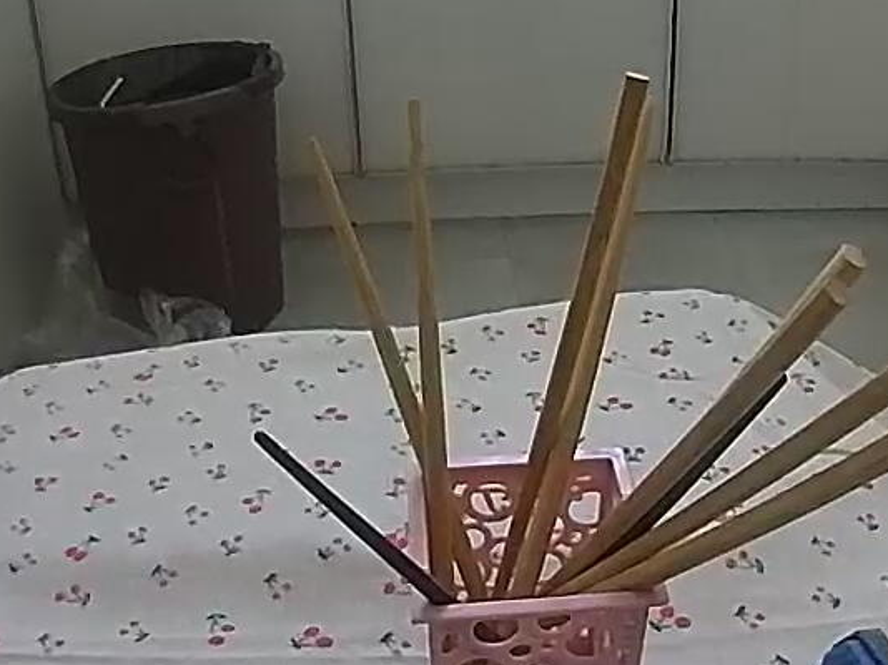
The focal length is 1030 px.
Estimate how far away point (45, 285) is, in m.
1.21
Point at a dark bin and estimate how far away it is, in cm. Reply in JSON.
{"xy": [172, 135], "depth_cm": 98.3}
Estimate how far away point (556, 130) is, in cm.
129.0
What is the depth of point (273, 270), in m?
1.17
